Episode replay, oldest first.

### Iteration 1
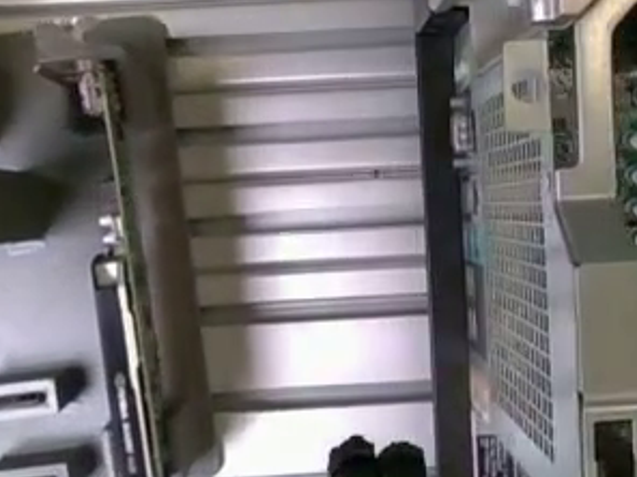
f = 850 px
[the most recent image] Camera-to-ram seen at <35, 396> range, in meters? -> That's 0.348 m.
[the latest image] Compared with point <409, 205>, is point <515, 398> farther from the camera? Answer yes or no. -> no

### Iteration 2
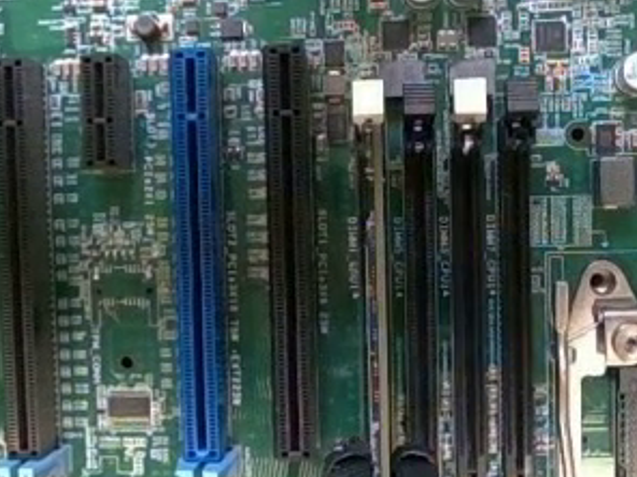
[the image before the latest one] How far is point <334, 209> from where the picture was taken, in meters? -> I'd estimate 0.376 m.
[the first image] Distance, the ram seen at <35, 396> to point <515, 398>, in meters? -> They're about 0.194 m apart.
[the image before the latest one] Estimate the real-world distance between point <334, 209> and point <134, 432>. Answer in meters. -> It's about 0.134 m.
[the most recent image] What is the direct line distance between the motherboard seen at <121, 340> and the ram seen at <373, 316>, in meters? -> roughly 0.058 m
